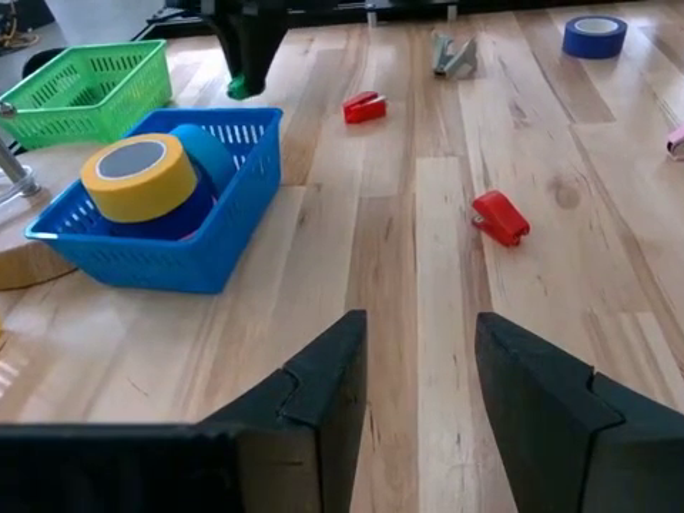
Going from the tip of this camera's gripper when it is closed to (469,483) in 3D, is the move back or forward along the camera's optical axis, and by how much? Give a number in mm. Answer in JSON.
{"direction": "forward", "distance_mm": 93}

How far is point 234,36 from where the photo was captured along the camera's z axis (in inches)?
17.81

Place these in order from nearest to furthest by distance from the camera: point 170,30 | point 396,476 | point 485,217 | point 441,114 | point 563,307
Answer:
point 396,476 < point 563,307 < point 485,217 < point 441,114 < point 170,30

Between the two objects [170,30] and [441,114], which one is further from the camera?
[170,30]

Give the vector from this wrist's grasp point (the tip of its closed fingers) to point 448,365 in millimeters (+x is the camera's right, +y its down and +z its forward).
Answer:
(37, 39, 139)

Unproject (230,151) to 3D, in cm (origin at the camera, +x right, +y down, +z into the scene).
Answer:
(-8.9, -8.4, 38.4)

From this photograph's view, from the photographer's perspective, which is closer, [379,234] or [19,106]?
[379,234]

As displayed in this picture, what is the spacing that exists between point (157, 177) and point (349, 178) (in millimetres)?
159

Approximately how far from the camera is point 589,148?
1.230 ft

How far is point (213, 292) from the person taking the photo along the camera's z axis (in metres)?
0.313

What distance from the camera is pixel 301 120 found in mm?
486

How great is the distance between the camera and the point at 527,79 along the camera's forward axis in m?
0.484

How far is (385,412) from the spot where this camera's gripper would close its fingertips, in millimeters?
138

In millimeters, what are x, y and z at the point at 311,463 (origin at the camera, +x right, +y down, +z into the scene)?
(-4, 25, 56)

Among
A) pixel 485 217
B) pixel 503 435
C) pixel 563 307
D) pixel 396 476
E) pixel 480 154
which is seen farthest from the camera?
pixel 480 154

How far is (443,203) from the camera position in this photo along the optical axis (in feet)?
1.147

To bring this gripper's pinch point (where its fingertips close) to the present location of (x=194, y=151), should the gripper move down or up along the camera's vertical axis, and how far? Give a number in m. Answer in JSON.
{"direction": "up", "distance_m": 0.092}

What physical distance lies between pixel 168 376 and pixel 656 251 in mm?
310

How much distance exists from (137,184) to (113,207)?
0.023m

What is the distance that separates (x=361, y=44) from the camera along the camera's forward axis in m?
0.628

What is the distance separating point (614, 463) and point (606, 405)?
0.41 inches

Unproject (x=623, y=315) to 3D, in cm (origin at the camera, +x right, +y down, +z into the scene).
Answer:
(16.2, 3.4, 25.0)

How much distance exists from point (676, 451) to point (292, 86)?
563 mm

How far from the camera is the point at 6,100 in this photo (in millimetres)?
452

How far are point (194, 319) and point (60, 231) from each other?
0.339 ft

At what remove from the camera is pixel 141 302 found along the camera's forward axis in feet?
1.050

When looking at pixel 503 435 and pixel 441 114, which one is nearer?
pixel 503 435
